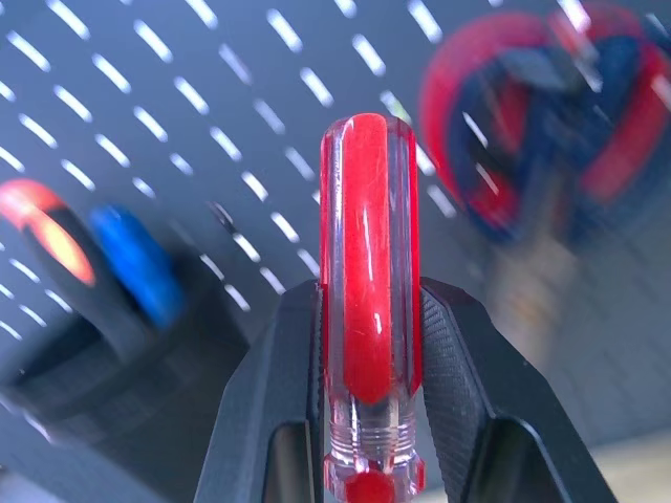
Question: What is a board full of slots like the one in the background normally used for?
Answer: Hanging and organizing tools

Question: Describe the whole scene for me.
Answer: A dark two-fingered gripper holds a tool by its glossy red and clear handle. Behind it is a dark board full of slots, with a dark holder of blurry tools on the left and something with red and blue loops at the upper right.

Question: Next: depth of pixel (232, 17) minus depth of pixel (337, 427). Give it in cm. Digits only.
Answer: 6.5

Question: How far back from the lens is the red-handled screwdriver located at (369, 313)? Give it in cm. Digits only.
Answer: 8.7

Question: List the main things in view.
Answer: Gripper fingers, red and clear handle, slotted board, dark tool holder, red and blue looped item

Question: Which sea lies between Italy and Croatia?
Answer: The Adriatic Sea

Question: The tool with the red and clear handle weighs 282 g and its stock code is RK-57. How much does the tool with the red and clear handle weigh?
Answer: 282 g

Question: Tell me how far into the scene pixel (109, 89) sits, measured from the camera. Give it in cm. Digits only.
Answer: 17.4

